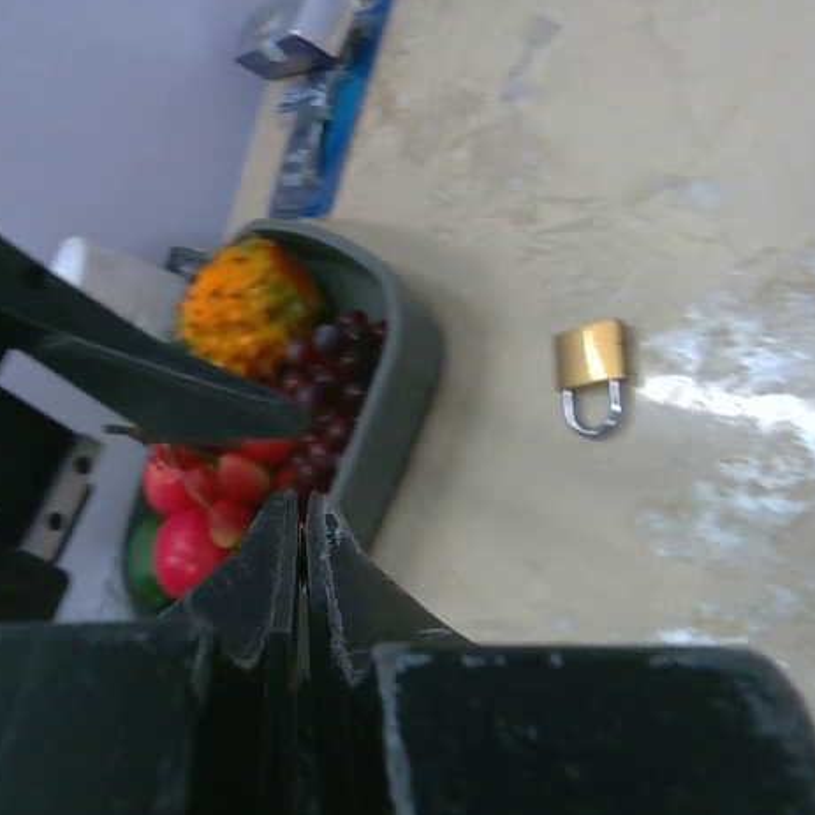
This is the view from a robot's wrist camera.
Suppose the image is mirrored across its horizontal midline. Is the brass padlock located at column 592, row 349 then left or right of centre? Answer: Right
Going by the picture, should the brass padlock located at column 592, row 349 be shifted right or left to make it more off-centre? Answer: Right
